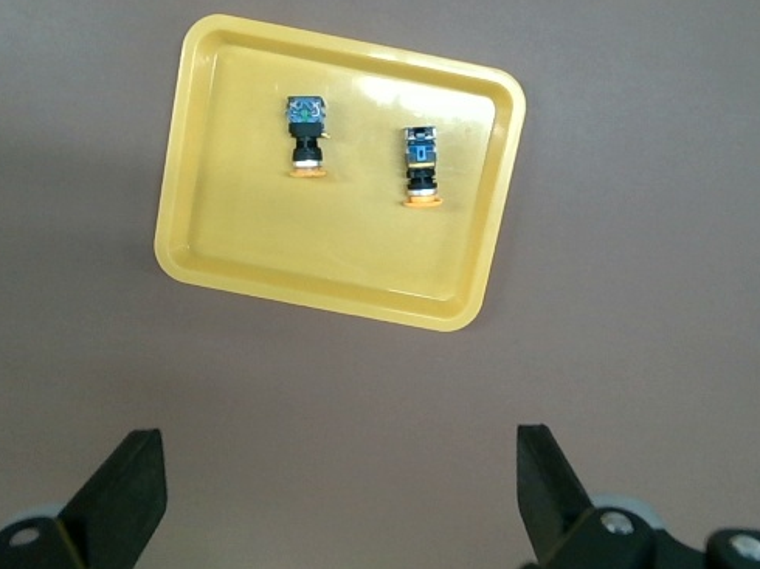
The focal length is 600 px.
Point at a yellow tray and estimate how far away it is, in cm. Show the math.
Location: (334, 242)
Endpoints: (169, 142), (503, 205)
Apparent size = sqrt((503 - 169)^2 + (205 - 142)^2) = 340 px
Real size ≈ 33.2 cm
Depth = focal length * real size / apparent size = 600 * 33.2 / 340 = 58.6 cm
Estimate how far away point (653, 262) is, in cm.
62.1
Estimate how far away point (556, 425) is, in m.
0.648
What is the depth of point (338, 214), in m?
0.619
